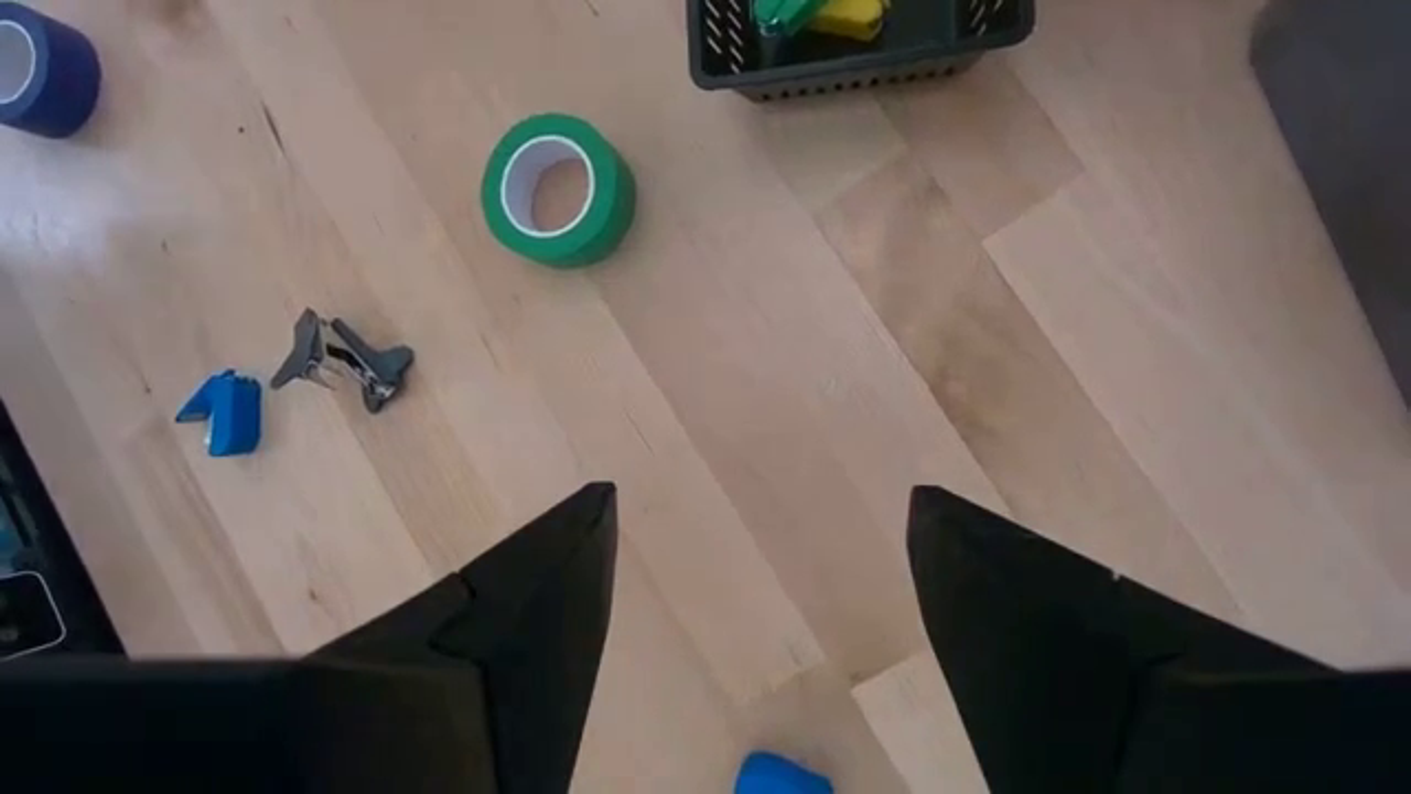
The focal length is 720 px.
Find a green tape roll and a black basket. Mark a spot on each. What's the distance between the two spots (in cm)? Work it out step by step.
Green tape roll: at (552, 140), depth ~ 29.8 cm
Black basket: at (830, 65), depth ~ 25.0 cm
Offset across the image ~ 10.8 cm
Depth offset = 29.8 - 25.0 = 4.8 cm
Total distance = sqrt(offset across the image**2 + depth offset**2) = sqrt(10.8**2 + 4.8**2) = 11.8 cm
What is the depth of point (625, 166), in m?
0.309
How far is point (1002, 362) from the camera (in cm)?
27.9
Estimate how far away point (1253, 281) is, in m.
0.259
